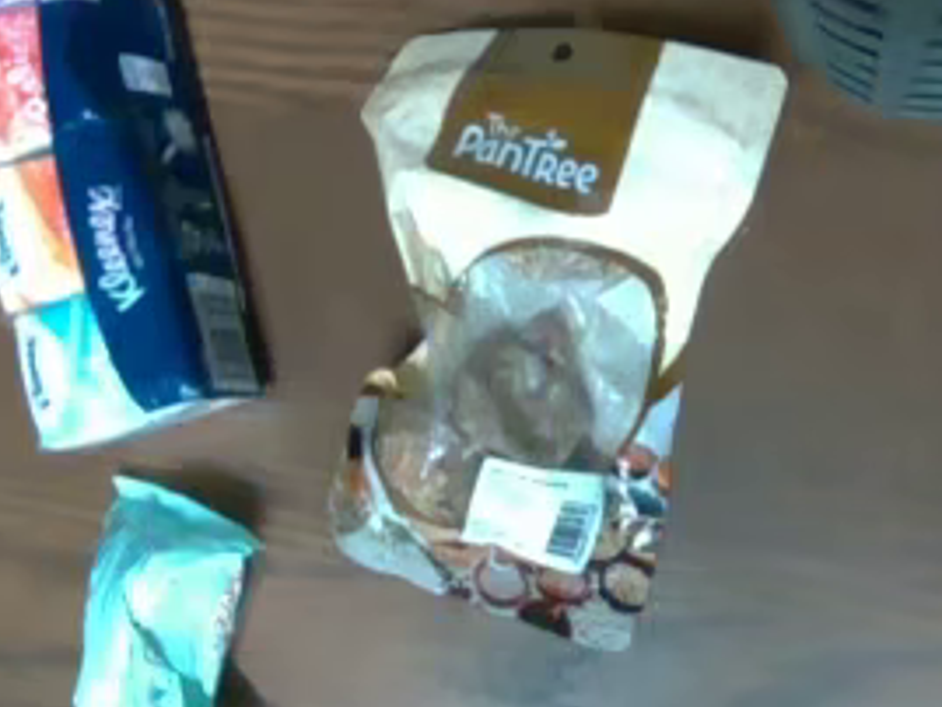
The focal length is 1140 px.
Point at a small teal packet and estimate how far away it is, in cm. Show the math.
Position in the image: (176, 551)
Edge pixels: (84, 630), (231, 644)
Span in the image = sqrt((231 - 84)^2 + (644 - 630)^2) = 148 px
Actual span: about 5.5 cm
Depth = focal length * actual span / span in the image = 1140 * 5.5 / 148 = 42.4 cm
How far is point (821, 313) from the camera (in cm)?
42.3
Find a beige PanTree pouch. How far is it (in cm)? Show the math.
Position in the image: (572, 145)
Edge pixels: (441, 594), (593, 33)
Span in the image = sqrt((593 - 441)^2 + (594 - 33)^2) = 581 px
Actual span: about 20.9 cm
Depth = focal length * actual span / span in the image = 1140 * 20.9 / 581 = 41.0 cm
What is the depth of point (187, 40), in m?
0.47
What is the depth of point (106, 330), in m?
0.41
